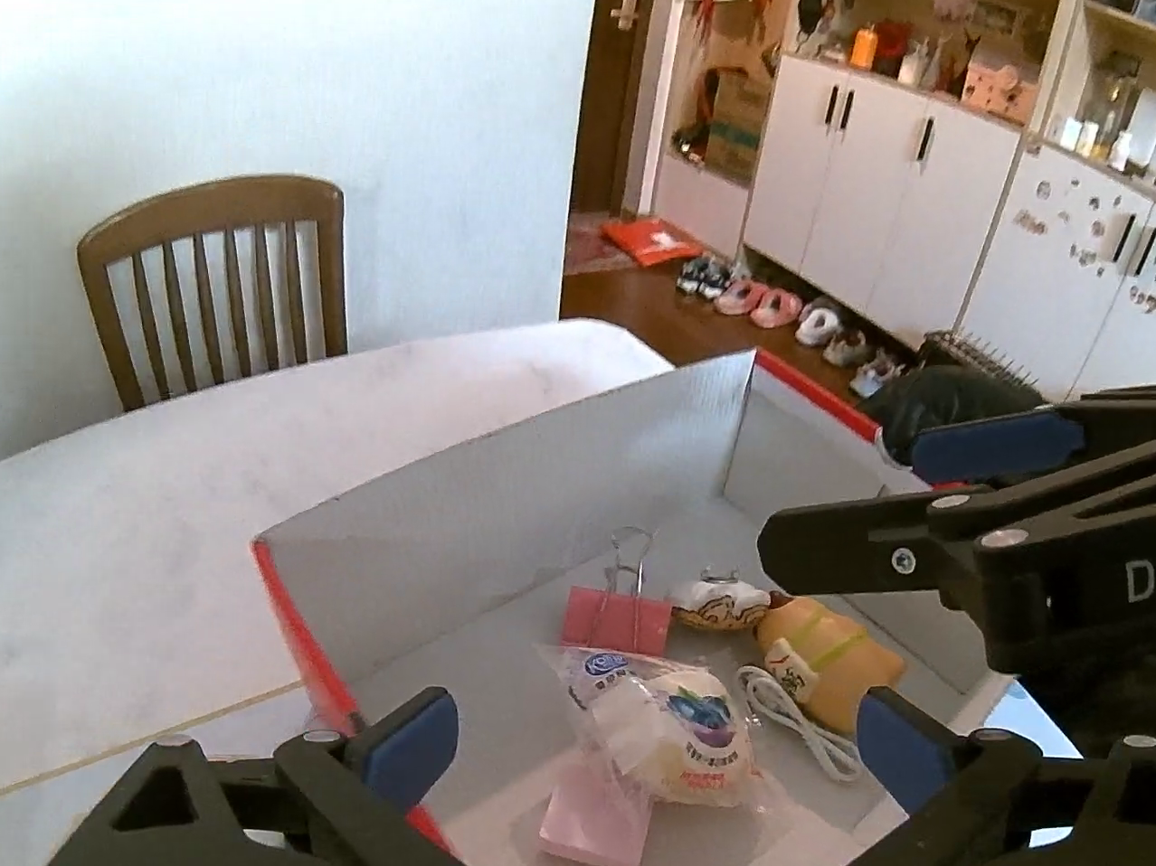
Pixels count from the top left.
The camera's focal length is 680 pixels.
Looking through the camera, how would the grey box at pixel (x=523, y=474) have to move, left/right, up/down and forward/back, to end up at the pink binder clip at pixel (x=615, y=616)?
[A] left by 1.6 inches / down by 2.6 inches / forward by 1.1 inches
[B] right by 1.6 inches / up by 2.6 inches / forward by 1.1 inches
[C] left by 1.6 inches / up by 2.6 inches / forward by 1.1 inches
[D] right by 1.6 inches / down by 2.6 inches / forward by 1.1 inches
[D] right by 1.6 inches / down by 2.6 inches / forward by 1.1 inches
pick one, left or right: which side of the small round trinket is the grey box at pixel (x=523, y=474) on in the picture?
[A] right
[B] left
[B] left
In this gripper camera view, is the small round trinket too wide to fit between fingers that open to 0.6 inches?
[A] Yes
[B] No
[A] Yes
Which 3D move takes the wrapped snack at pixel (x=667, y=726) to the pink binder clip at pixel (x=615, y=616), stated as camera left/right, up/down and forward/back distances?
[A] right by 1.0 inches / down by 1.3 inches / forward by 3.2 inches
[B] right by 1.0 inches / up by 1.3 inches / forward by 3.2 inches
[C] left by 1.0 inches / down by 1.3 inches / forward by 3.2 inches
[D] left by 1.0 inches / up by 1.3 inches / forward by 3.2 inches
[D] left by 1.0 inches / up by 1.3 inches / forward by 3.2 inches
